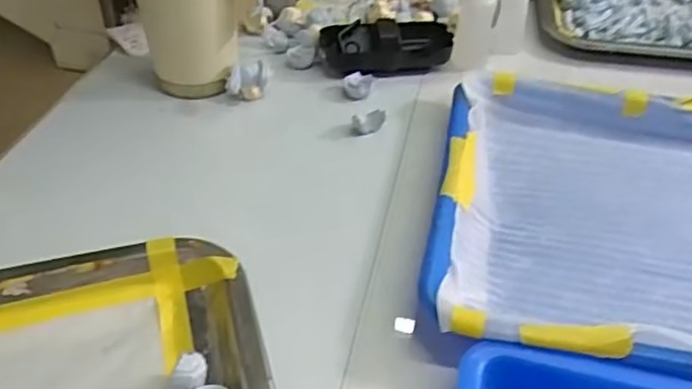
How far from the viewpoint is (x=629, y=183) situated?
44.5 centimetres

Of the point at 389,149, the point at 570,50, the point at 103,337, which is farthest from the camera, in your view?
the point at 570,50

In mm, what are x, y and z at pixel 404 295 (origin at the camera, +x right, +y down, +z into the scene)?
(33, 56, 363)

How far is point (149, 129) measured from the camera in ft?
1.609

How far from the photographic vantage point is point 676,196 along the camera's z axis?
433 millimetres

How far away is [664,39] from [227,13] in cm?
37.5

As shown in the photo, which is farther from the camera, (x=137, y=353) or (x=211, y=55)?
(x=211, y=55)

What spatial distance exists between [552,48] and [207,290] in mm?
398

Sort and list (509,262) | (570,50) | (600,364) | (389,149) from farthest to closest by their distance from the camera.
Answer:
1. (570,50)
2. (389,149)
3. (509,262)
4. (600,364)

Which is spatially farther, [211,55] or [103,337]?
[211,55]

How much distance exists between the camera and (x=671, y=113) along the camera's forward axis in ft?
1.532

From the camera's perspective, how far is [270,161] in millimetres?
474

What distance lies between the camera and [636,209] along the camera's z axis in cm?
42.1

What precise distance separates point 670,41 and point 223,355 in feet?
1.543

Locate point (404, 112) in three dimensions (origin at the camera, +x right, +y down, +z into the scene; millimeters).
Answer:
(46, -64, 513)

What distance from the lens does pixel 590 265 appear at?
0.385m

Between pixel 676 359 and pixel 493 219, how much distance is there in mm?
138

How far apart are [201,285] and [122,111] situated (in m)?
0.195

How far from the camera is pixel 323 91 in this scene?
0.532 metres

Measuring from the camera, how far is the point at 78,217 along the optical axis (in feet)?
1.466

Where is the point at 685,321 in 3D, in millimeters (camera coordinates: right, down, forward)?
(184, 69, 353)

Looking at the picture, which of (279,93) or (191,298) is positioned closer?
(191,298)

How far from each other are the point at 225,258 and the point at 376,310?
0.291ft
